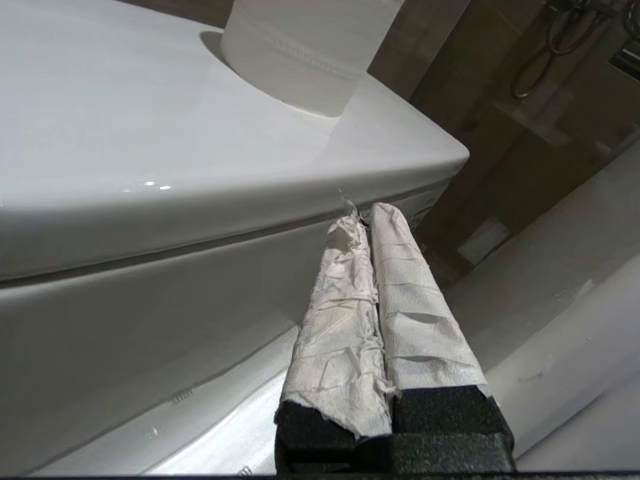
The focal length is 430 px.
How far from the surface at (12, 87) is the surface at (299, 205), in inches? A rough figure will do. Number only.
5
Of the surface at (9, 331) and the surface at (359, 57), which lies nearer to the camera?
surface at (9, 331)
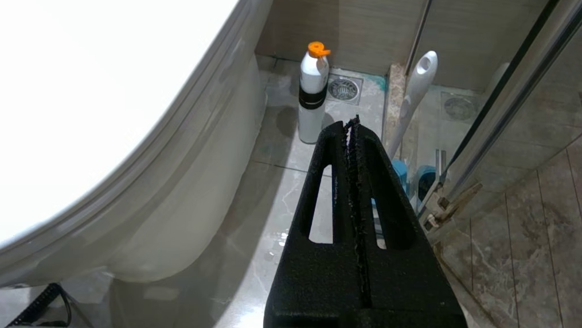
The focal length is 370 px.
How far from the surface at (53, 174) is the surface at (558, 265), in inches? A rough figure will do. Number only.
32
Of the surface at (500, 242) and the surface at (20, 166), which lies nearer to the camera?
surface at (20, 166)
